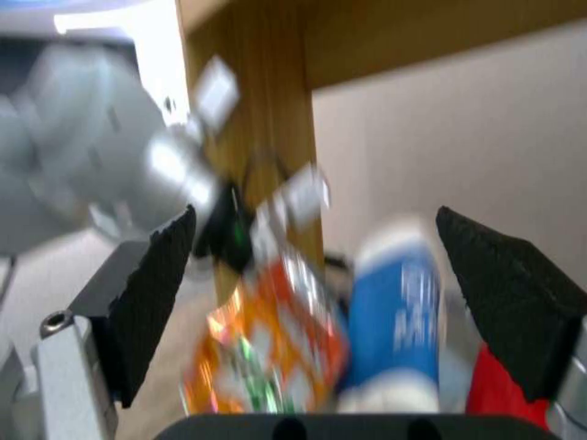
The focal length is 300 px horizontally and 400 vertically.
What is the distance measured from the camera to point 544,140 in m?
0.684

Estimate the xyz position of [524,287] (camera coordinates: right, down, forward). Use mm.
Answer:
(62, 14, 80)

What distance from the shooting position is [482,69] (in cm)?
74.5

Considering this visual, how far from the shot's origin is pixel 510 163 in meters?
0.737

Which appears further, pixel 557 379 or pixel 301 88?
pixel 301 88

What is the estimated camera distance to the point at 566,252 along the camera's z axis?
698mm

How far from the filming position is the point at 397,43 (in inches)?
26.01

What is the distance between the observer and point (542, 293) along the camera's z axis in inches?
2.94

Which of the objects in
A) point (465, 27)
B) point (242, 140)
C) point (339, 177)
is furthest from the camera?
point (339, 177)

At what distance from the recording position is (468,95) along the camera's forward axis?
77.3 cm

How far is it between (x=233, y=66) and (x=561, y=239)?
0.838m

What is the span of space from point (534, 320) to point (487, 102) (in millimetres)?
830

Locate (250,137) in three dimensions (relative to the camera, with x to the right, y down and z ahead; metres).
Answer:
(-0.115, -0.158, 0.762)

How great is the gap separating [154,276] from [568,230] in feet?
2.964

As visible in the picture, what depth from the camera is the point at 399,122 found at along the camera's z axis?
920mm

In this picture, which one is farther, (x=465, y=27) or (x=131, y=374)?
(x=465, y=27)

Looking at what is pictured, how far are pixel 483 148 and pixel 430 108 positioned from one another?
164mm

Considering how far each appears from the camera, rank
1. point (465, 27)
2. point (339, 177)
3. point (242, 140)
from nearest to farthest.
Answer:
1. point (465, 27)
2. point (242, 140)
3. point (339, 177)

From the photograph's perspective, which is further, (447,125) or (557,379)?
(447,125)

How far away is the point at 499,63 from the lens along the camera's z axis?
2.355 ft

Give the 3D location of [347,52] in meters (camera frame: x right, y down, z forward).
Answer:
(0.132, -0.320, 0.757)

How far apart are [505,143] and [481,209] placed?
0.141m

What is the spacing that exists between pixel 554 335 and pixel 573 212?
833mm
